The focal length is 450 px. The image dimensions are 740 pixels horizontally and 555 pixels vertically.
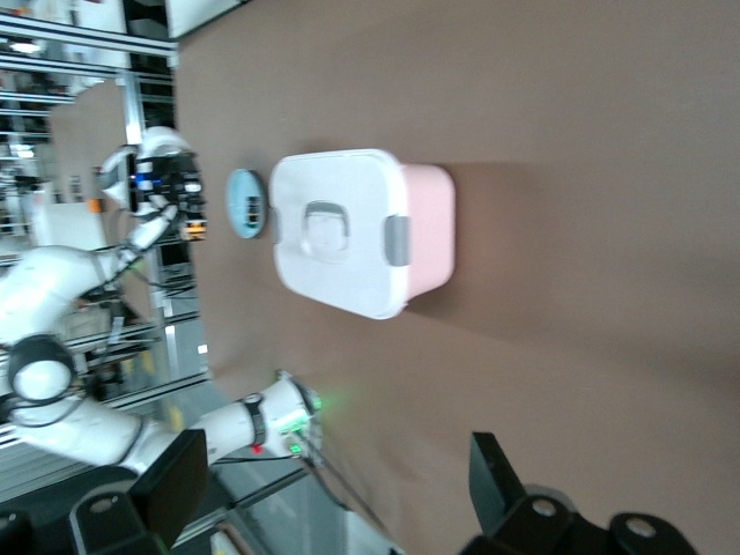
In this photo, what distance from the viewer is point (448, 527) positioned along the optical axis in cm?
83.6

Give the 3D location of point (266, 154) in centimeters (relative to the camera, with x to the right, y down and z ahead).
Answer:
(-26.6, -31.3, 111.6)

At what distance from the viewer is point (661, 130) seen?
0.471 meters

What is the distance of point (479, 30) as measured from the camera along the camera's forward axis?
61.4cm

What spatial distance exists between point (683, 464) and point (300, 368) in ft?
2.825

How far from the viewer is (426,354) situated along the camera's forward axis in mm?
803

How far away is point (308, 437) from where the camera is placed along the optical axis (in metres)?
1.186

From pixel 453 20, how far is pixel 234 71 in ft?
2.427

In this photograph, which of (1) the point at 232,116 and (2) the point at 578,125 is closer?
(2) the point at 578,125

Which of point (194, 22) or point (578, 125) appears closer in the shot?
point (578, 125)

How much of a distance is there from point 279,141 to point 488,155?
592 mm

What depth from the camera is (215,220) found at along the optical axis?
4.715 feet

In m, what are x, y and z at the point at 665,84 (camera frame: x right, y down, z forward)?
(0.305, -0.203, 0.462)

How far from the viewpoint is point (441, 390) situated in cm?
79.0

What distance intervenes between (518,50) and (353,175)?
270 mm

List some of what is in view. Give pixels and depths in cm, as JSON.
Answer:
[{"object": "small blue plate", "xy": [245, 204], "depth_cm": 120.7}]

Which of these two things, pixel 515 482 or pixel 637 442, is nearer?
pixel 515 482

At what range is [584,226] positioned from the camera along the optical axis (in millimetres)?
550
